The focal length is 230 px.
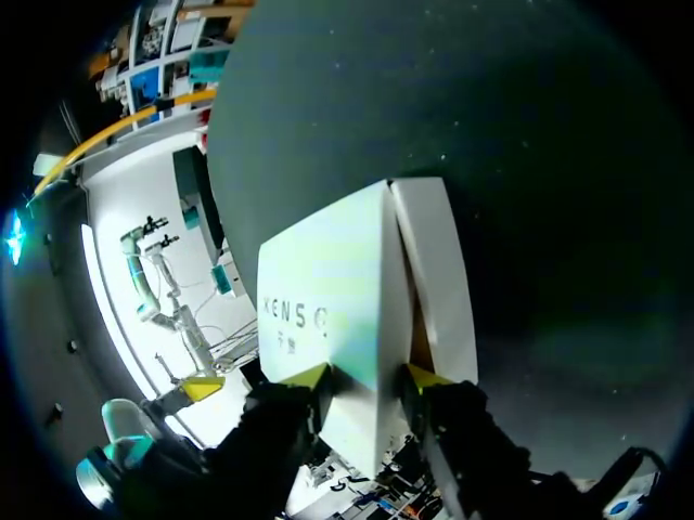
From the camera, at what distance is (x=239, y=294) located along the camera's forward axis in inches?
98.12

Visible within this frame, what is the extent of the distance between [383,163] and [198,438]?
4.112 meters

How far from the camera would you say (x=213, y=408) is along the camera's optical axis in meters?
2.358

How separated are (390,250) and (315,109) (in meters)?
0.144

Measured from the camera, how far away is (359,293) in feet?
0.328

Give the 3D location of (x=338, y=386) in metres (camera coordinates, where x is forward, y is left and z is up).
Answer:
(0.109, 0.012, -0.057)

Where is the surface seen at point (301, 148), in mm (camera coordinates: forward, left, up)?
(178, 55, 117)

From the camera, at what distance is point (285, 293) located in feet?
0.541

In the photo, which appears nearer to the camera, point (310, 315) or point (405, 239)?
point (405, 239)

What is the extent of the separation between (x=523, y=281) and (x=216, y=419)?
3.838 metres

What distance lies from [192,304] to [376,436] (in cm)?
318.8

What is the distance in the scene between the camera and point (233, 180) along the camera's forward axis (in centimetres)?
37.6

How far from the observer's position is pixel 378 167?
13.1cm

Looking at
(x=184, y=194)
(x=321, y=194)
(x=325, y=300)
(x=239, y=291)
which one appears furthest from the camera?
(x=239, y=291)

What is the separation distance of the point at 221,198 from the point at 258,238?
0.313 meters

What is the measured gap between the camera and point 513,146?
71mm

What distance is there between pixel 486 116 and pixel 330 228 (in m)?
0.098

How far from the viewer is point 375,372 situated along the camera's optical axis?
9.3 centimetres

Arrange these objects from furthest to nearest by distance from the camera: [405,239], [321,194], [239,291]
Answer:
[239,291] > [321,194] > [405,239]

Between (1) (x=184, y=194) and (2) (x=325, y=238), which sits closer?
(2) (x=325, y=238)

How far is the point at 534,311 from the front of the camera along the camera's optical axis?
3.68 inches

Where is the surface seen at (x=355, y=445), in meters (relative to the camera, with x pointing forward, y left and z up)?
(0.104, 0.004, -0.097)
